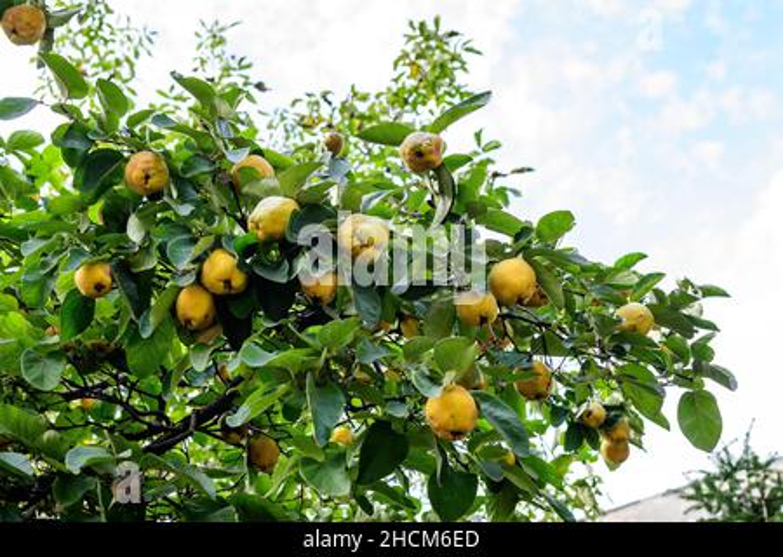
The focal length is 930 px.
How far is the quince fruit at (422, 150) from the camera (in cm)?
160.3
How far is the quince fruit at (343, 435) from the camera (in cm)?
209.7
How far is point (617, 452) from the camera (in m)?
2.17
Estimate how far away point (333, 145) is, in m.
2.36
